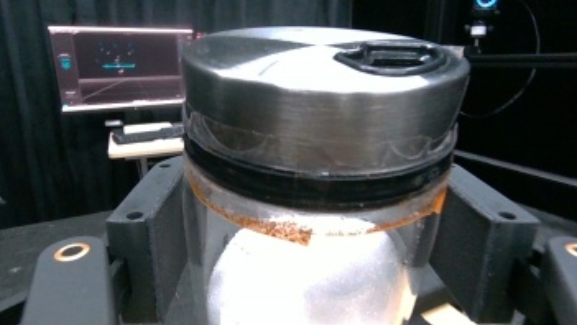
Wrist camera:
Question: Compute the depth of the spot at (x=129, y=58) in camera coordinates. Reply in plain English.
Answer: About 1.71 meters from the camera.

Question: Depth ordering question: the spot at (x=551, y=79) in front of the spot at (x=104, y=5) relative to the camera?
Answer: yes

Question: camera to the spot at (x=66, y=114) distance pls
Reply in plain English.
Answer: Roughly 1.62 meters.

